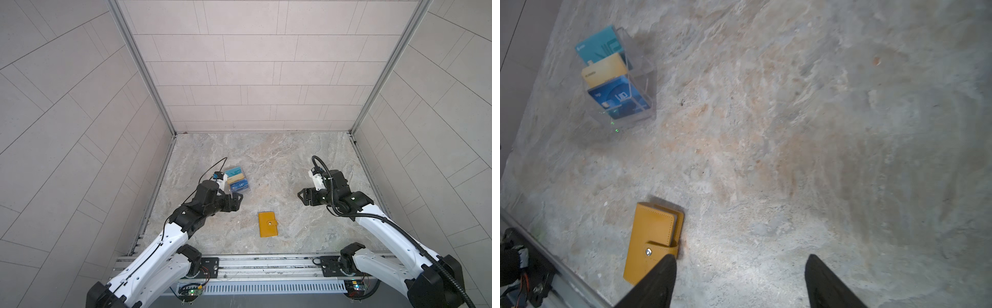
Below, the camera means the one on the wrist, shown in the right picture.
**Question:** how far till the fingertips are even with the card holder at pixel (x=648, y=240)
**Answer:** 11.3 centimeters

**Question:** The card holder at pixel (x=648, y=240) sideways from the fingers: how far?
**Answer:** left by 12.1 centimeters

